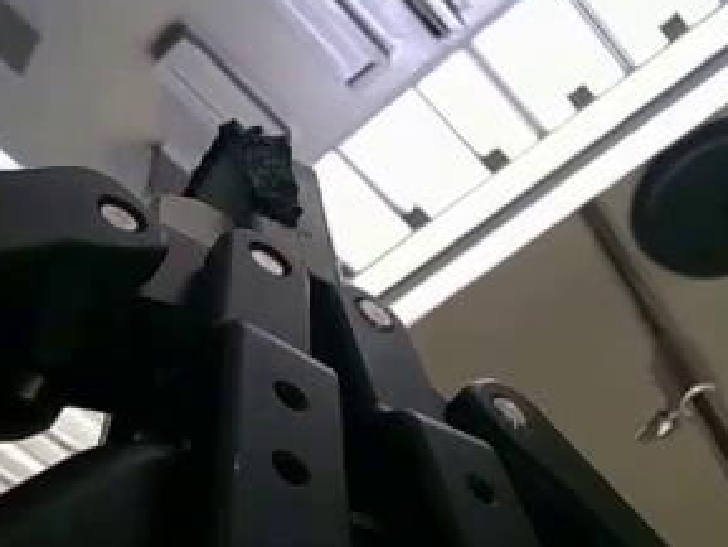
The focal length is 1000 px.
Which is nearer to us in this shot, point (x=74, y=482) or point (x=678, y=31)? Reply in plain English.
The nearer one is point (x=74, y=482).

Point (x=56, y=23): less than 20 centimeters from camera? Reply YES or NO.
NO

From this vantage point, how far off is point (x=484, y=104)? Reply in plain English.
The camera is 38.6 centimeters from point (x=484, y=104).

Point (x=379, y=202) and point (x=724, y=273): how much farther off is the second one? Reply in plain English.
Estimated 103.7 centimeters.

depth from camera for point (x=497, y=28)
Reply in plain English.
36.8 centimeters or so.

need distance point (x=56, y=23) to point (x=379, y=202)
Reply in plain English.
About 14.5 centimeters apart.

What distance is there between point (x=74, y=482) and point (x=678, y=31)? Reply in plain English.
It's about 34.8 centimeters.

